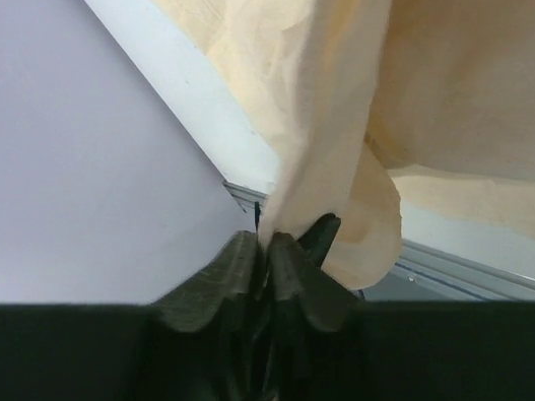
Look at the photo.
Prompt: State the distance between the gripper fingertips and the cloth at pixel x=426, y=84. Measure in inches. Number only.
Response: 6.4

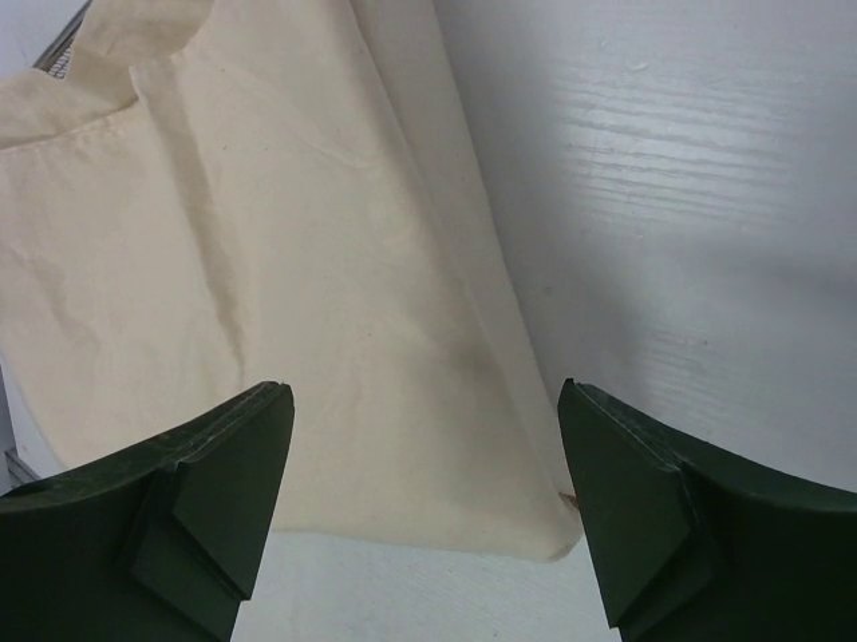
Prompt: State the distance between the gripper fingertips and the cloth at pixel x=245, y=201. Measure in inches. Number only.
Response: 6.1

